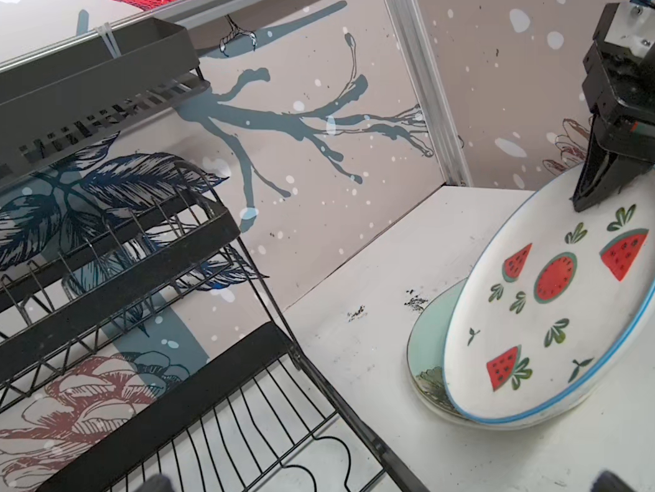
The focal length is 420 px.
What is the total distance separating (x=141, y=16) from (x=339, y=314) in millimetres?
432

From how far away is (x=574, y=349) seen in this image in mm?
234

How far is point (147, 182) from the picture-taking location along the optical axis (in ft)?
2.061

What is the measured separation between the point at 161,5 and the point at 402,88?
16.49 inches

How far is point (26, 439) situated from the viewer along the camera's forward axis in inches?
23.39

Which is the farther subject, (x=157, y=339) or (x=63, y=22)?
(x=157, y=339)

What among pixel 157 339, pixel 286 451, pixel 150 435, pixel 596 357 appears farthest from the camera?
pixel 157 339

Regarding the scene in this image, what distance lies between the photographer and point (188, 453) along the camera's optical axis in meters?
0.480

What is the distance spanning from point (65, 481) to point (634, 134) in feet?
1.927

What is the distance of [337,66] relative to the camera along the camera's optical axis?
0.728 metres

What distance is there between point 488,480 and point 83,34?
61.0 centimetres

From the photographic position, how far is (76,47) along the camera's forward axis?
515 millimetres

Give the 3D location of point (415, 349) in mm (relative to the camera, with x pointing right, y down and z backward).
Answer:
(93, 100, -424)

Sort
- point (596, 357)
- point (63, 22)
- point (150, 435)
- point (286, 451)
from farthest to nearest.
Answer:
point (63, 22) → point (150, 435) → point (286, 451) → point (596, 357)

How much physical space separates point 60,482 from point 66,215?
0.980 ft

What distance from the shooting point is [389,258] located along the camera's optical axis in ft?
2.217

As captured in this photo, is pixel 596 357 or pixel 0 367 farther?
pixel 0 367

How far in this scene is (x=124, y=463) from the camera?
497 mm

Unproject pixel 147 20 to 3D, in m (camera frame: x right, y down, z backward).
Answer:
(-0.214, -0.256, -0.543)

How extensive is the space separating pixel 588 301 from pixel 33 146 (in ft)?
1.588

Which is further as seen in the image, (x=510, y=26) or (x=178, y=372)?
(x=178, y=372)

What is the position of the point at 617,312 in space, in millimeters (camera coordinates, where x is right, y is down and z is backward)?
(166, 36, -220)

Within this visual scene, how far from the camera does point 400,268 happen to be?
635 mm
